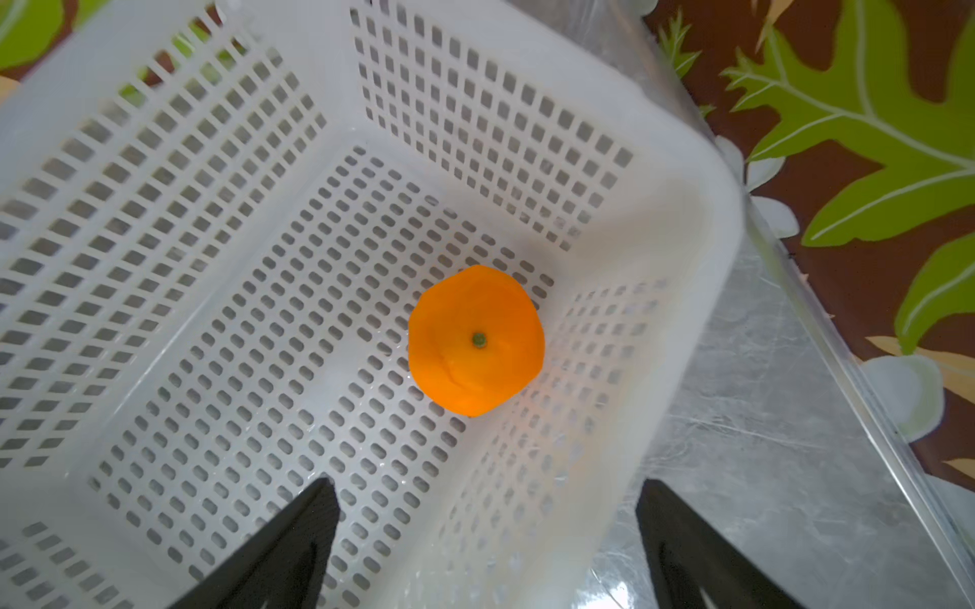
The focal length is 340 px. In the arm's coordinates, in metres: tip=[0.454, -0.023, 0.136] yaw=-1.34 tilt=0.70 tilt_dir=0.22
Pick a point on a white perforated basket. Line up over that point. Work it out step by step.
White perforated basket: at (212, 274)
Spot straight below the gripper: (485, 442)
Offset right in the picture ~ -0.169 m
Offset up in the picture ~ 0.091 m
Picture right, in the arm's axes = (cos(yaw), sin(yaw)) = (cos(-1.34), sin(-1.34)) = (0.229, -0.973)
Picture up, in the arm's axes = (-sin(yaw), cos(yaw)) = (0.973, 0.229)
Move = offset right * picture right + offset up * picture up = -0.169 * (0.229, -0.973) + 0.091 * (0.973, 0.229) = (0.050, 0.185) m
Goal = tip + move = (0.454, -0.023) + (0.050, 0.185) = (0.504, 0.162) m
Distance to move = sqrt(0.050**2 + 0.185**2) = 0.192 m
Lined up before the move (within 0.02 m)? 0.192 >= 0.02, so no
